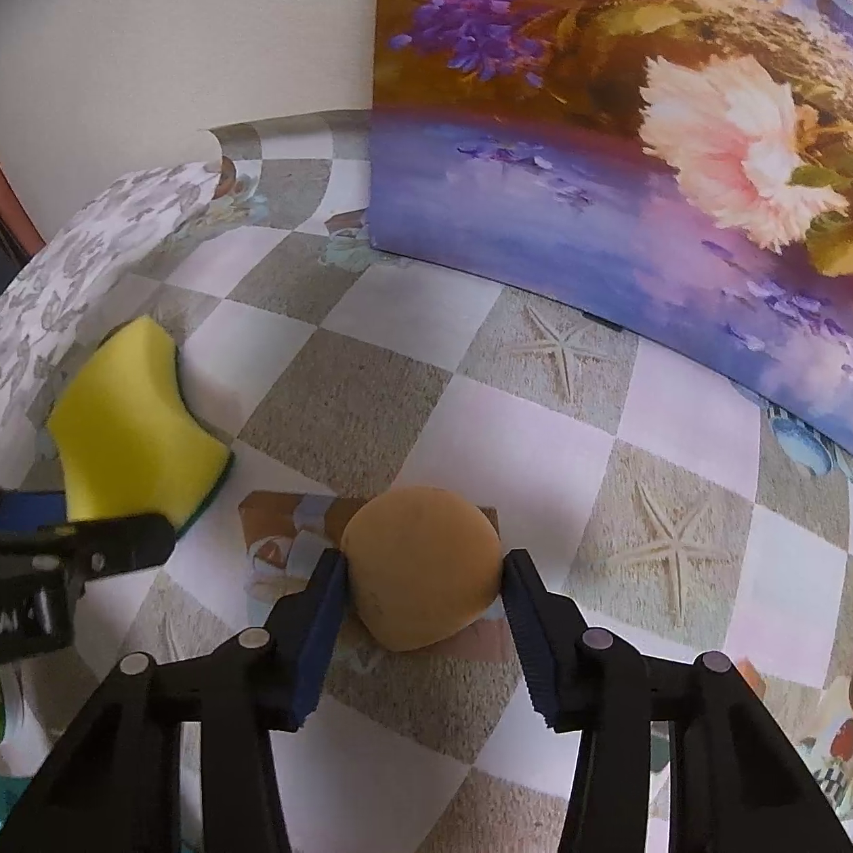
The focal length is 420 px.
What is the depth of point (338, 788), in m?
0.099
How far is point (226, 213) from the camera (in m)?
0.239
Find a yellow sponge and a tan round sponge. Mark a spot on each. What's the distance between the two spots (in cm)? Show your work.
Yellow sponge: at (132, 427), depth ≈ 12.6 cm
Tan round sponge: at (423, 569), depth ≈ 11.2 cm
Gap in the image plane ≈ 11.4 cm
Depth gap = 12.6 − 11.2 = 1.4 cm
Straight-line distance = √(gap in the image plane² + depth gap²) = √(11.4² + 1.4²) = 11.5 cm
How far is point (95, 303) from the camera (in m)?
0.217
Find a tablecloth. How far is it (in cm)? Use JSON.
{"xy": [549, 413], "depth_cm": 14.8}
